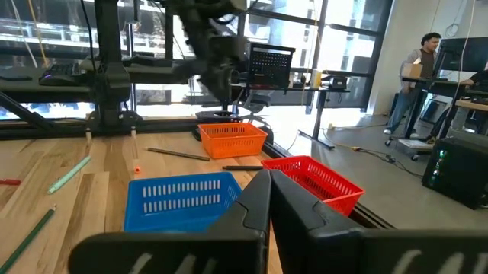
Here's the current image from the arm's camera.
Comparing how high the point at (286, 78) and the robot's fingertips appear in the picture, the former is higher.
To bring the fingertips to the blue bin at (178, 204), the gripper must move 12 cm to the left, 17 cm down and 22 cm forward.
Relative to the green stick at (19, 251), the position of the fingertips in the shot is higher.
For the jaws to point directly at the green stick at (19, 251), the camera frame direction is down.
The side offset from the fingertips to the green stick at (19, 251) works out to 27 cm to the left.
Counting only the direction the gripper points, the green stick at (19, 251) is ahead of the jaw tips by 12 cm.
